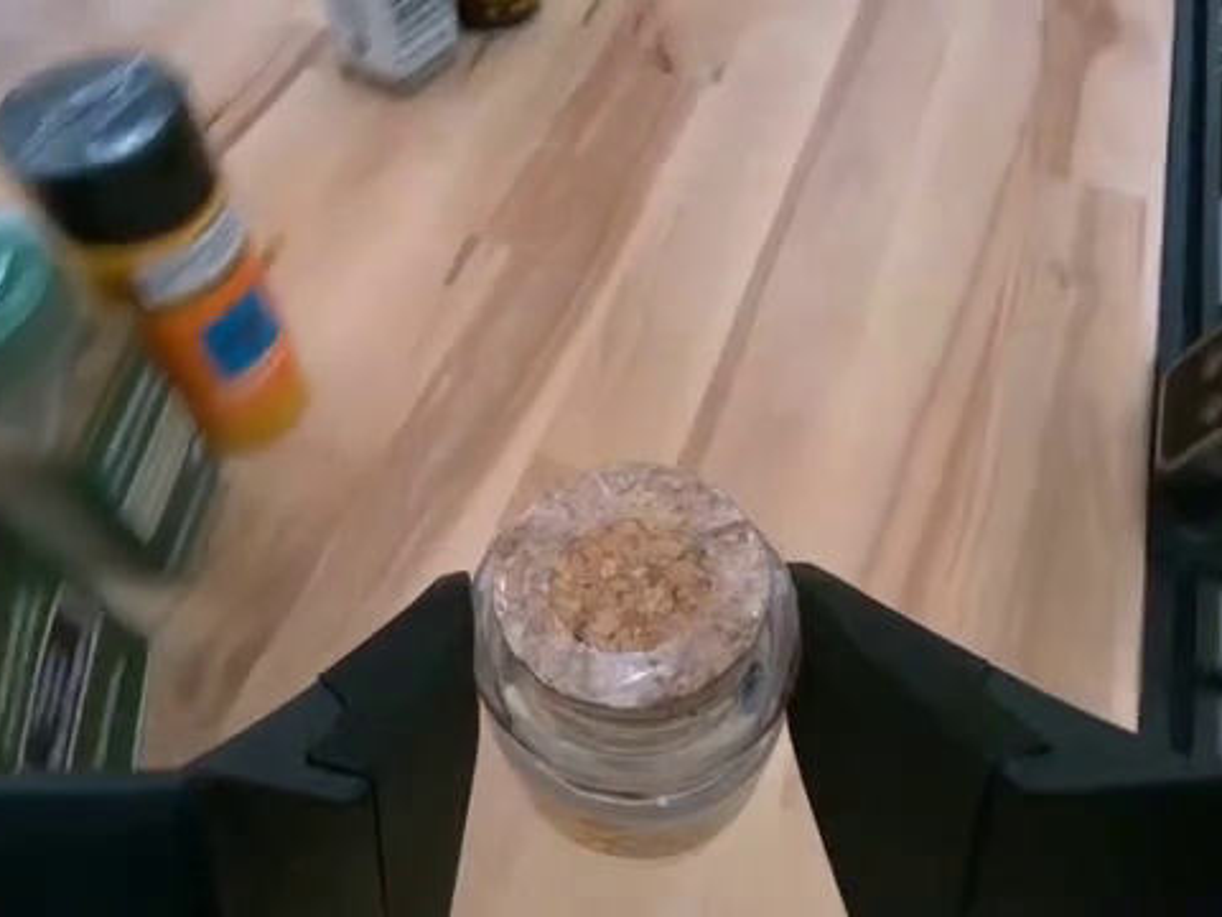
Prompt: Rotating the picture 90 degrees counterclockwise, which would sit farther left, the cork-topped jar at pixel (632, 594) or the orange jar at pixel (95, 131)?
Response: the orange jar

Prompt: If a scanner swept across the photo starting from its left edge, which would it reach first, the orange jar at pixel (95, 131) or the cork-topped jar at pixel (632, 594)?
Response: the orange jar

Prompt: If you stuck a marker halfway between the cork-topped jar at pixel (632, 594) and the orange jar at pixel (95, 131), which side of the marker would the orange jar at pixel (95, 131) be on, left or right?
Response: left

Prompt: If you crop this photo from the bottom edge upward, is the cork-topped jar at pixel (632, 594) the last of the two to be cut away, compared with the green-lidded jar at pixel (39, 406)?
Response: no

